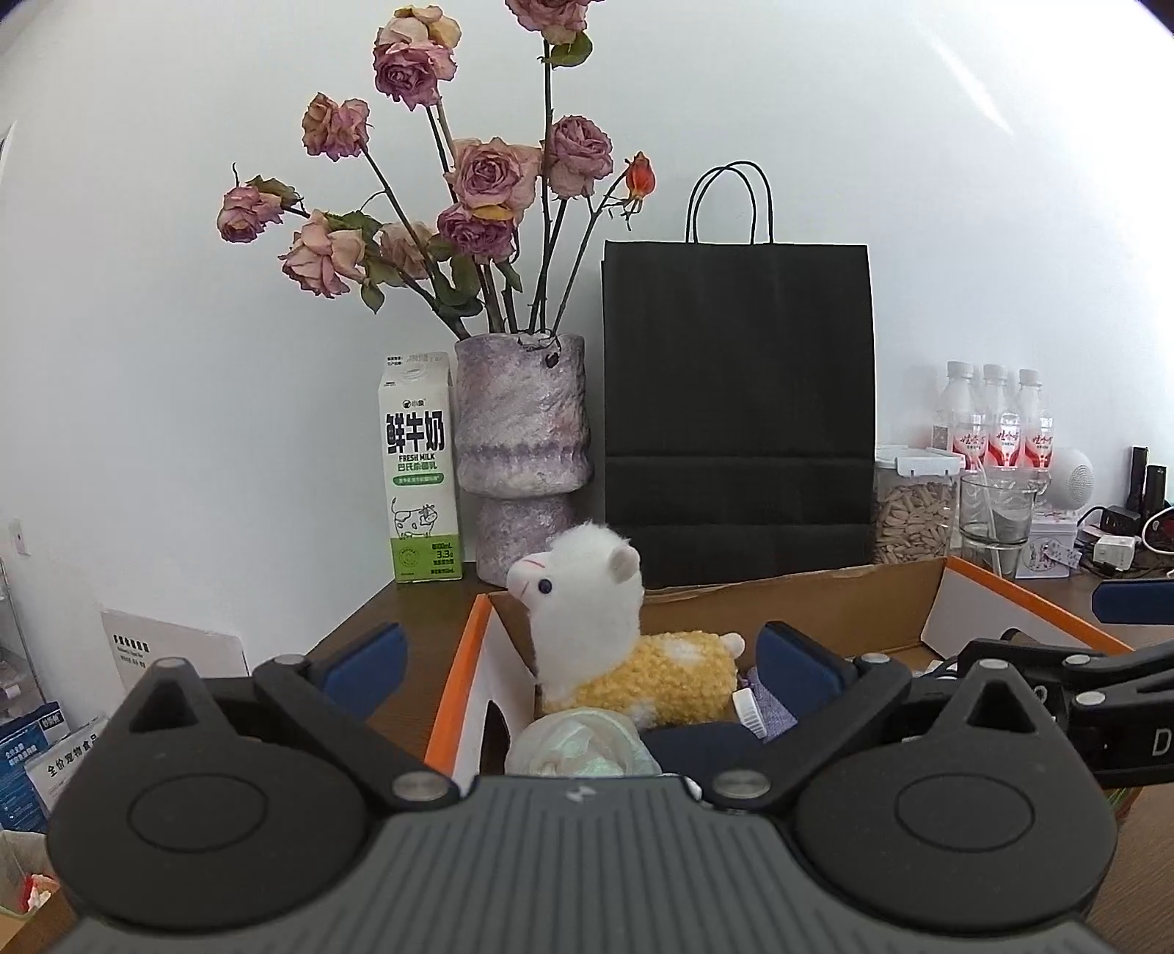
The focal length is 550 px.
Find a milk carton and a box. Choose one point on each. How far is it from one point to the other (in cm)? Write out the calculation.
Milk carton: at (413, 389), depth ≈ 51.4 cm
Box: at (923, 610), depth ≈ 33.9 cm
Difference across the image ≈ 45.5 cm
Depth difference = 51.4 − 33.9 = 17.5 cm
Straight-line distance = √(difference across the image² + depth difference²) = √(45.5² + 17.5²) = 48.7 cm
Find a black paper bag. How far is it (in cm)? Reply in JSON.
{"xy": [739, 392], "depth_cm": 47.0}
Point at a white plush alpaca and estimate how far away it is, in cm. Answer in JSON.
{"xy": [580, 591], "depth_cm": 24.5}
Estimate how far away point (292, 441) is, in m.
0.638
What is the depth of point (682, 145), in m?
0.523
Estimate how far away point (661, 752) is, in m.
0.230
